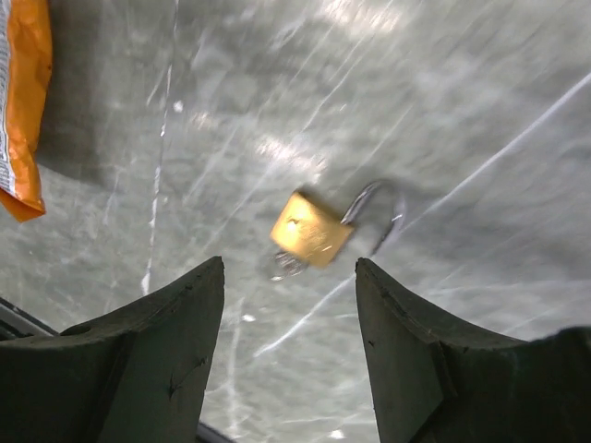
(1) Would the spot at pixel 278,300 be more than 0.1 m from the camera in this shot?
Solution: yes
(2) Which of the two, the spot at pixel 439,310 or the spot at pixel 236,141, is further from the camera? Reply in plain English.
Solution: It's the spot at pixel 236,141.
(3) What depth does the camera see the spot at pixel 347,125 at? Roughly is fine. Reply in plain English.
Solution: Roughly 0.18 m.
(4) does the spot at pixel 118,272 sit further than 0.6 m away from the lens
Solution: no
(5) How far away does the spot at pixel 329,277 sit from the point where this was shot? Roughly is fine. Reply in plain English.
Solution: 0.21 m from the camera.
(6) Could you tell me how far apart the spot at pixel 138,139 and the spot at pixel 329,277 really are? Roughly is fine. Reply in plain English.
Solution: 0.15 m
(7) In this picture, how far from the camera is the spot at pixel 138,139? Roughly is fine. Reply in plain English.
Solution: Roughly 0.23 m.
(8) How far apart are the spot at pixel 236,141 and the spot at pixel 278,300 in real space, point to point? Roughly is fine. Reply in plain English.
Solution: Straight line: 0.10 m.
